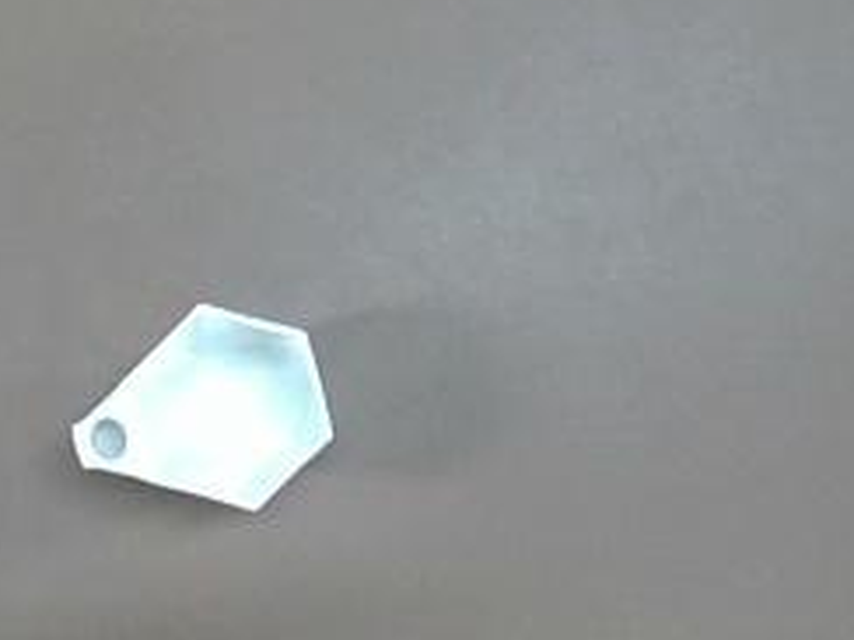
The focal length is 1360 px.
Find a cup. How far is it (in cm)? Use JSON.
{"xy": [201, 410], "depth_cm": 58.1}
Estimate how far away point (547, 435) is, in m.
0.654
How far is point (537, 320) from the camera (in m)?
0.649
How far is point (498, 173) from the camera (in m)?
0.642
